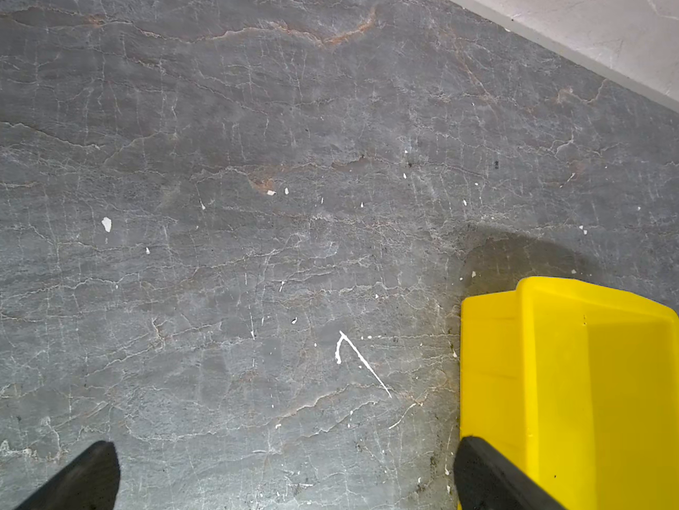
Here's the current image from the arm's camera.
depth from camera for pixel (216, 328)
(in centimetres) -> 25.6
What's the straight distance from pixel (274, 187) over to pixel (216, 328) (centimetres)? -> 12.0
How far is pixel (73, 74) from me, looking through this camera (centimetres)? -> 24.5
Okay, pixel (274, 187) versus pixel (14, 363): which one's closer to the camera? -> pixel (14, 363)
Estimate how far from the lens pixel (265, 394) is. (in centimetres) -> 26.3
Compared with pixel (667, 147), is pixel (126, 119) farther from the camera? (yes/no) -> No
